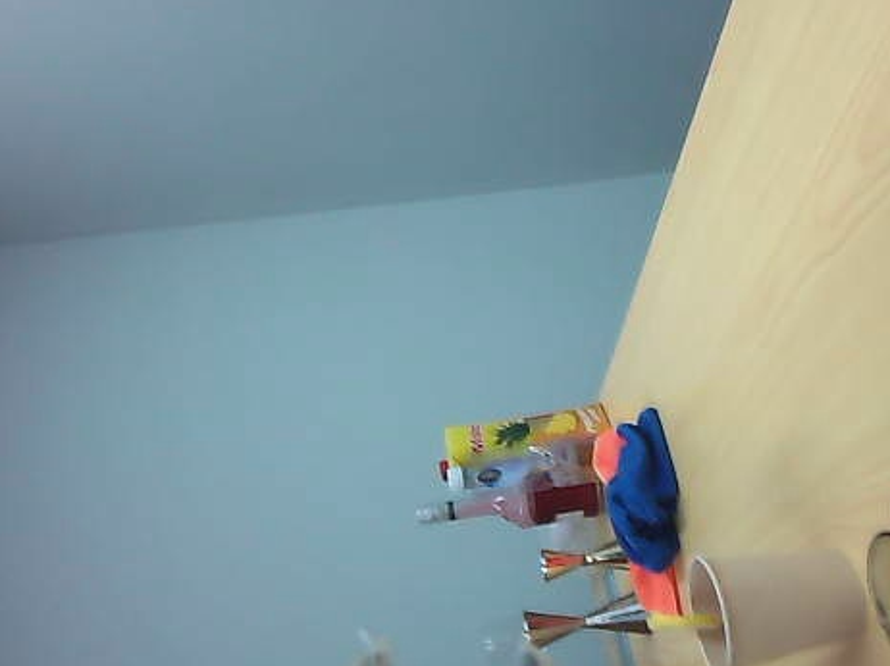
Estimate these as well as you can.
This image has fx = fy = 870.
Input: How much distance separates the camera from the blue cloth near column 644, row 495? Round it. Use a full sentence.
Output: From where the picture was taken, the blue cloth near column 644, row 495 is about 92 cm away.
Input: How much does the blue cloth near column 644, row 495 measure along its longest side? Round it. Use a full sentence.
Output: The estimated length of the blue cloth near column 644, row 495 is 17 cm.
